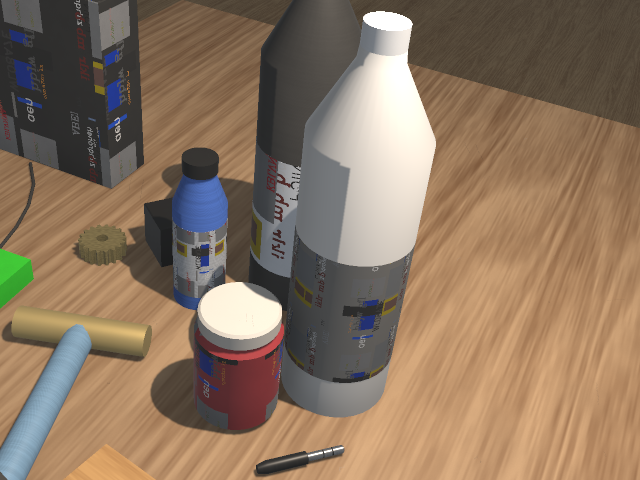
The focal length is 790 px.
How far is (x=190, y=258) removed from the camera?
2.230ft

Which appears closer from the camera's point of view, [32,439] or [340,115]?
[340,115]

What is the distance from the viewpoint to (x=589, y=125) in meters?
1.08

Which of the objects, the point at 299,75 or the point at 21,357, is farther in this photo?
the point at 21,357

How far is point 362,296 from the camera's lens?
55.5cm

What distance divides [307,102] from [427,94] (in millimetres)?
549

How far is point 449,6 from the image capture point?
3.21m

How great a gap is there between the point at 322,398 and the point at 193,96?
551mm

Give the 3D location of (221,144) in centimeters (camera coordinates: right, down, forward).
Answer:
(-11.8, -11.5, 95.1)

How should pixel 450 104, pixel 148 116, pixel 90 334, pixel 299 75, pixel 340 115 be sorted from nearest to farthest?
pixel 340 115 < pixel 299 75 < pixel 90 334 < pixel 148 116 < pixel 450 104

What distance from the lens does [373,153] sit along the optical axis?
491 millimetres

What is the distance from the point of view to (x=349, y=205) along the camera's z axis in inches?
20.09

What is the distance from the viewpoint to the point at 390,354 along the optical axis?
624 mm

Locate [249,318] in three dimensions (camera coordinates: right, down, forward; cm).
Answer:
(-5.0, 5.6, 56.5)

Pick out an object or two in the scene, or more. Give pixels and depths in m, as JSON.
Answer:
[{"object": "jar", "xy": [237, 355], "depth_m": 0.559}, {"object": "bottle", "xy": [198, 228], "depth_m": 0.660}]

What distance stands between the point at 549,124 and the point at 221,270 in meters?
0.58

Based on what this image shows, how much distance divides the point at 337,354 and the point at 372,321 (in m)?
0.04

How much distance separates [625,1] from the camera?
3472 millimetres
